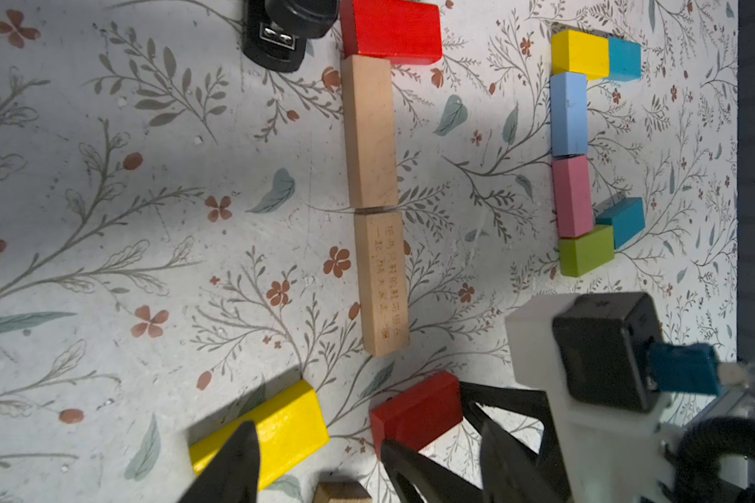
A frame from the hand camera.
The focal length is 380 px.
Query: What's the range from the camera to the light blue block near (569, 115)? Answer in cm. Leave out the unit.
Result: 29.9
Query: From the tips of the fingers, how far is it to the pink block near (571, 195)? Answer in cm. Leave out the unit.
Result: 27.5
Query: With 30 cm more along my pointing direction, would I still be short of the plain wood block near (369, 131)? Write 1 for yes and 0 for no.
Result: 0
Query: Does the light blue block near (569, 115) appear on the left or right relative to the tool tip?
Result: right
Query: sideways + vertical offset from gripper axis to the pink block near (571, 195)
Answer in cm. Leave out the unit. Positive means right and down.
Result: (+16.4, +2.9)
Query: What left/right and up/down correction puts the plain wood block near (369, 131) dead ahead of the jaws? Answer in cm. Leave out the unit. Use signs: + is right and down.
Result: (+0.1, -3.8)
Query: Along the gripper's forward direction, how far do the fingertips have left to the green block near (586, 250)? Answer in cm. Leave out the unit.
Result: 21.2
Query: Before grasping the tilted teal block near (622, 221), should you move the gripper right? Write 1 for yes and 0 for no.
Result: 1
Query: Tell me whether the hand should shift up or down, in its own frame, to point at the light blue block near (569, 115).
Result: up
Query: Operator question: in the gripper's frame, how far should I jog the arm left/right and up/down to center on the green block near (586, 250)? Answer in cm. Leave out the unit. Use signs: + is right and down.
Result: (+18.3, +7.2)
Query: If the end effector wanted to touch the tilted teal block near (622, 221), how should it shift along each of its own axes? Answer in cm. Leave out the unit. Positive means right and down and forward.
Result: (+23.4, +6.6, +25.0)
